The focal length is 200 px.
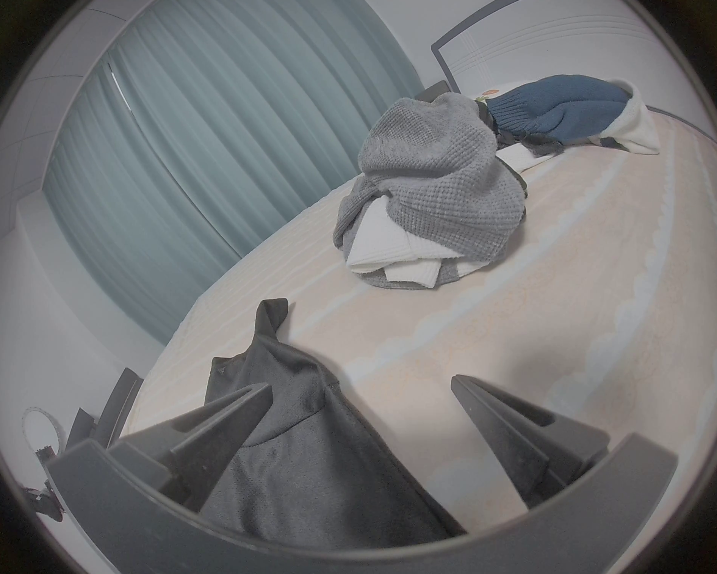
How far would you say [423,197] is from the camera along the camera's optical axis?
0.366ft

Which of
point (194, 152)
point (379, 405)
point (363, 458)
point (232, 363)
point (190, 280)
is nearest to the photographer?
point (363, 458)

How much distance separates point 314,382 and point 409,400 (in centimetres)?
5.8

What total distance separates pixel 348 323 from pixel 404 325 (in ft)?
0.161

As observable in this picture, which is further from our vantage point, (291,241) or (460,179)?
(291,241)

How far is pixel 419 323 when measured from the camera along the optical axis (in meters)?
0.121

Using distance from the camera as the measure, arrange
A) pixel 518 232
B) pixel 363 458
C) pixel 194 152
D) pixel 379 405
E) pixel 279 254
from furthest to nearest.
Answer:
pixel 194 152, pixel 279 254, pixel 518 232, pixel 379 405, pixel 363 458

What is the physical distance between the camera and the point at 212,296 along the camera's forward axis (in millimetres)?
707

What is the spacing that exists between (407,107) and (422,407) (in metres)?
0.240

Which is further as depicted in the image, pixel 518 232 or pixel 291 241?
pixel 291 241

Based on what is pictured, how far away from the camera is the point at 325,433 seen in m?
0.087

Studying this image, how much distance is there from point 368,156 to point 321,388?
0.206 m

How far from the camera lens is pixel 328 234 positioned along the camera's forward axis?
362 mm

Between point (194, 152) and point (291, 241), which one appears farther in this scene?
point (194, 152)

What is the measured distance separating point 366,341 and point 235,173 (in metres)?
1.376

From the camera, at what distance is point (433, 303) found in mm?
126

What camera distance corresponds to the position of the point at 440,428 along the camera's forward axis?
7.2 centimetres

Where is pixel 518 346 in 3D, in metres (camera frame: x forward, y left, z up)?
(0.078, -0.078, -0.029)

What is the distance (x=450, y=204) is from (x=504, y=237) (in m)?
0.039

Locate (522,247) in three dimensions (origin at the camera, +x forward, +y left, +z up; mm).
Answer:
(114, -118, 29)

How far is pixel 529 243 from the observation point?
0.369 ft

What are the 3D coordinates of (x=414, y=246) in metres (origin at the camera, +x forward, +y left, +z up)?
(0.129, -0.038, 0.027)

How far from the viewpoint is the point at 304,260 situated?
1.076ft
